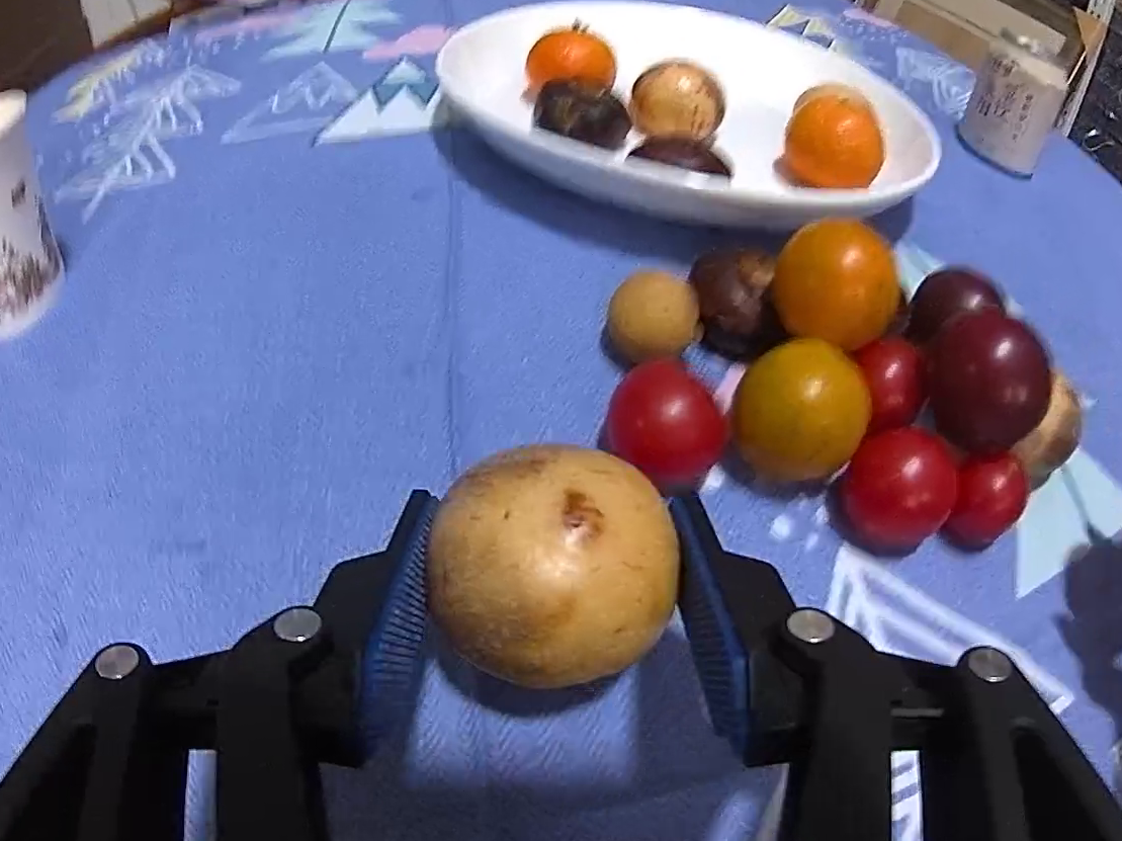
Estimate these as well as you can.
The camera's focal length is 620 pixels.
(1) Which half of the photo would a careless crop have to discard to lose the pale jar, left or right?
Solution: right
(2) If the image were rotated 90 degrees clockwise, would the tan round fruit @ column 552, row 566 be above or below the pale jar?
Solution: above
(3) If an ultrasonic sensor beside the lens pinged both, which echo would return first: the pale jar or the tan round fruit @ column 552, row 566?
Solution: the tan round fruit
